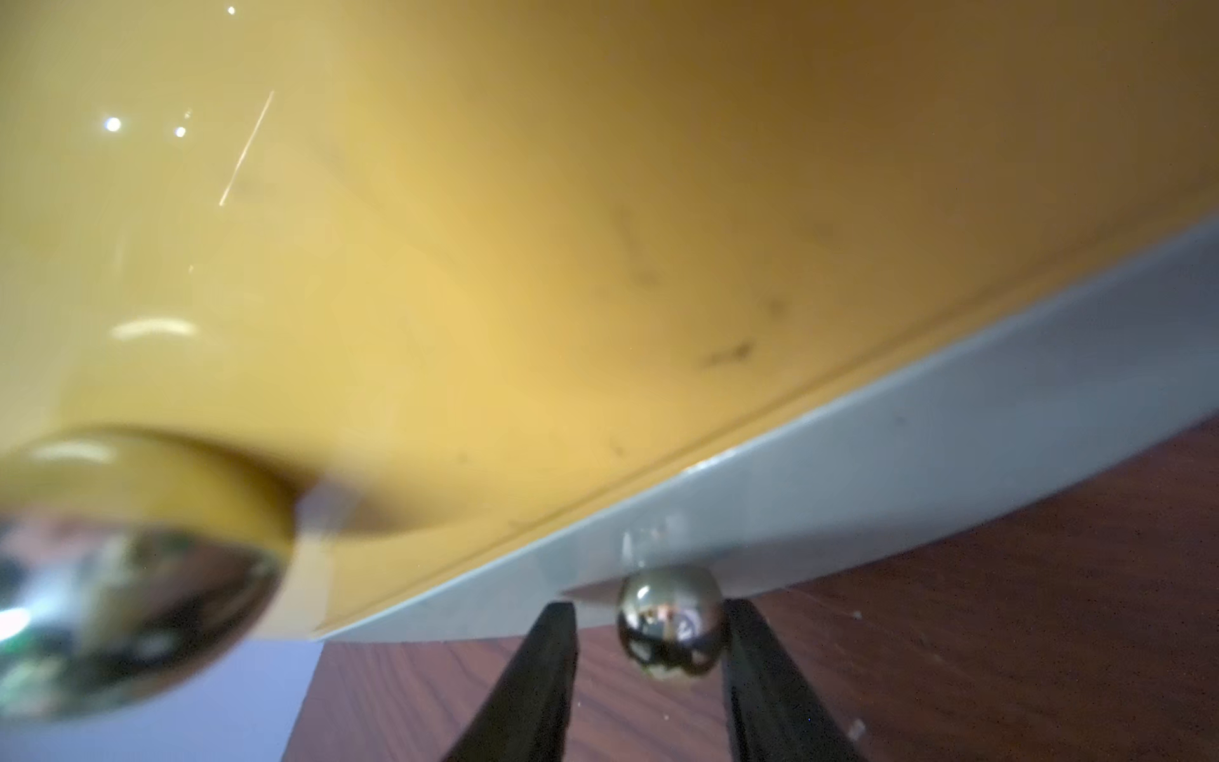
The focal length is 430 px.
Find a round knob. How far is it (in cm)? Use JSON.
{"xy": [668, 626], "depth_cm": 7.6}
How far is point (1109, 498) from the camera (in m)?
0.091
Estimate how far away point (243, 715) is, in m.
0.381
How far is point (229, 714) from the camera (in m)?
0.377
